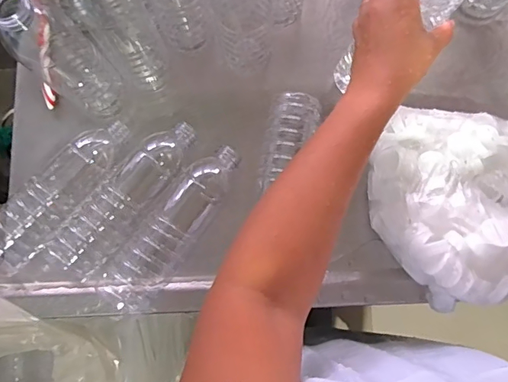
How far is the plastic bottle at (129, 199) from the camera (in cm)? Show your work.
Edges: (189, 124), (59, 269)
Actual size ~ 21.7 cm
Size in the image = sqrt((189 - 59)**2 + (269 - 124)**2) = 195 px
Focal length ~ 440 px
Depth = focal length * actual size / size in the image = 440 * 21.7 / 195 = 49.0 cm
